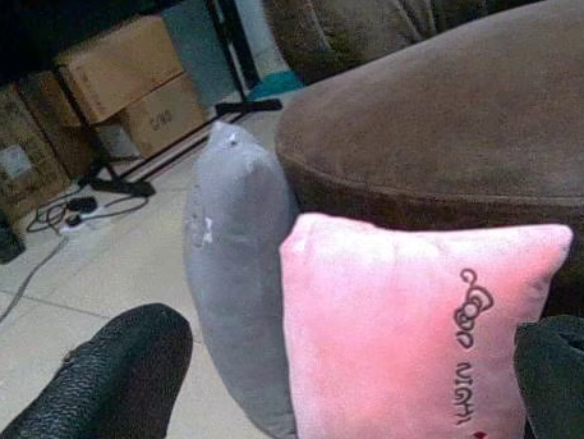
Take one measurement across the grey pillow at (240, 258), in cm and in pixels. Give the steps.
True size ~ 37.1 cm
Edge pixels: (240, 128), (240, 406)
Size in pixels = 406 - 128 = 278 px
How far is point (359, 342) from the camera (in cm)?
43.8
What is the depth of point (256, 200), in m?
0.55
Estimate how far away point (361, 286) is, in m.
0.44
